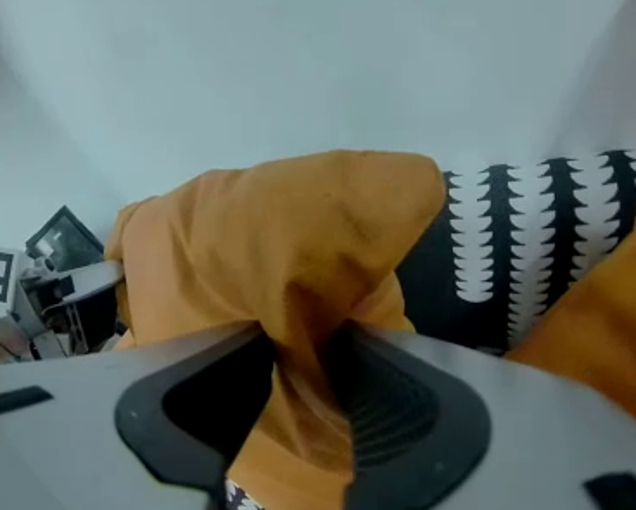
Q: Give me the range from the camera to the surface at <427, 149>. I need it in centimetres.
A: approx. 30.1 centimetres
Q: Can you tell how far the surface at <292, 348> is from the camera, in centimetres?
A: approx. 10.8 centimetres
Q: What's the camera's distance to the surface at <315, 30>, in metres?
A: approx. 0.234 metres
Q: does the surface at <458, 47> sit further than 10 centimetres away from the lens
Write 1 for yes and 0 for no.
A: 1
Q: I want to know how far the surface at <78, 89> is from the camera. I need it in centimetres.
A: approx. 63.0 centimetres
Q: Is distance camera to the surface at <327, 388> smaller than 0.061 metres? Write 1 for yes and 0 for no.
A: 0
